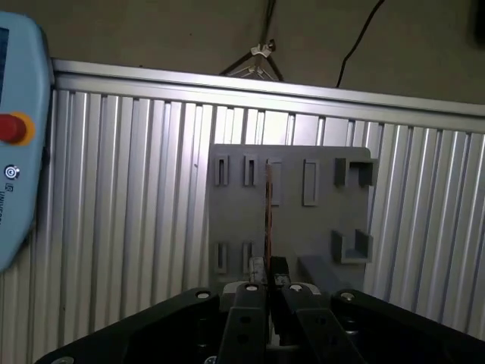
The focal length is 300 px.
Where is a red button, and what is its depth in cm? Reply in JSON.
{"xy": [12, 125], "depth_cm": 31.4}
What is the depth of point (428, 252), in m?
0.41
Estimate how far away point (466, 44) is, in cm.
115.0
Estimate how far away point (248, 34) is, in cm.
111.0
